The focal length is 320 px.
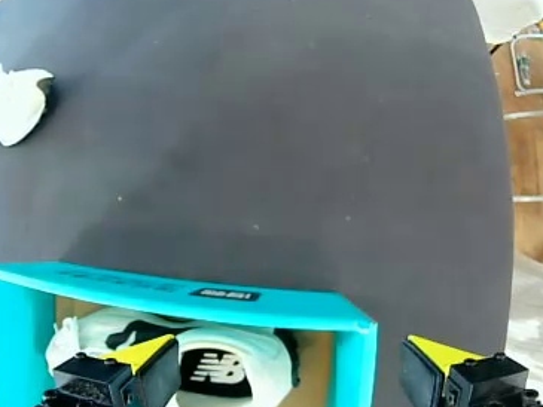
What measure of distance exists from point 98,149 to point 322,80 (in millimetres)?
296

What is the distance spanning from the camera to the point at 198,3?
1.292 feet

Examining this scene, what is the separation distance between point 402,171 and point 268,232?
0.167 m

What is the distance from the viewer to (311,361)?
30.7cm

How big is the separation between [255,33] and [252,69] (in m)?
0.061

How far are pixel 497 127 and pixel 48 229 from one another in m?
0.628

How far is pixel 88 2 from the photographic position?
420 mm

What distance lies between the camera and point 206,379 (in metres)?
0.266

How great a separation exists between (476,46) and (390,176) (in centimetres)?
27.6

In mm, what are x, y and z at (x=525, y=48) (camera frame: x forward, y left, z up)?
(1138, -1359, 889)

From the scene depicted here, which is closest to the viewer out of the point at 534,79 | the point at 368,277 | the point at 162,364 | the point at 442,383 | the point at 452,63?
the point at 442,383

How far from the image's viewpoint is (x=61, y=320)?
12.86 inches

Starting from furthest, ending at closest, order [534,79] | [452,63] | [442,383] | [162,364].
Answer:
1. [534,79]
2. [452,63]
3. [162,364]
4. [442,383]

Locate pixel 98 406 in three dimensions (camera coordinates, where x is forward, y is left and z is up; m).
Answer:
(0.057, 0.044, -0.049)

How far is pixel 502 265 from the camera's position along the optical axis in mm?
311

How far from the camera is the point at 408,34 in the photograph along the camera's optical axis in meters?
0.367

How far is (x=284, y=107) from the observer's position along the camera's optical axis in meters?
0.357

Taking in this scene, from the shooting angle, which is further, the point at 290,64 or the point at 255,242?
the point at 290,64

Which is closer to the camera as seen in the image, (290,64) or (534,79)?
(290,64)

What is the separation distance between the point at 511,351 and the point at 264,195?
61.9 centimetres

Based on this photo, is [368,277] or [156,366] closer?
[156,366]

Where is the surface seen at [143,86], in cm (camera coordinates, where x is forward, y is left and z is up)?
(37.4, 17.1, 15.6)

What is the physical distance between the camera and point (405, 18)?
37.2cm
